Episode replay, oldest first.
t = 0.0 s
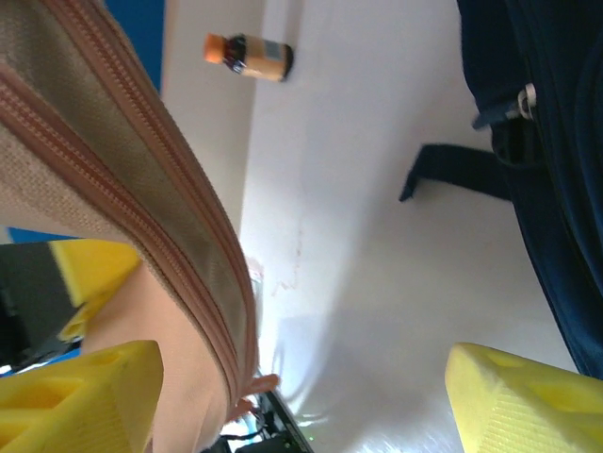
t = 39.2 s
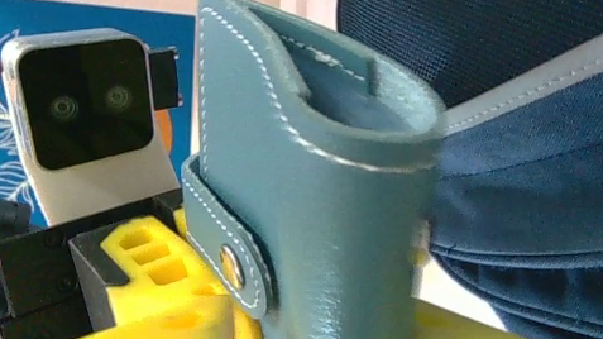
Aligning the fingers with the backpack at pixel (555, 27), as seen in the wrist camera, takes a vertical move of 3.4 cm up.
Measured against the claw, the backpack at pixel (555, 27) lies right.
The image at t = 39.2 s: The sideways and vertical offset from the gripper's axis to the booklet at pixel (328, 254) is 0.2 cm to the right and 3.1 cm up.
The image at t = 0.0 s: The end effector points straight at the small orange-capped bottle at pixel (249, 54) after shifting 6.2 cm to the left and 6.0 cm up.
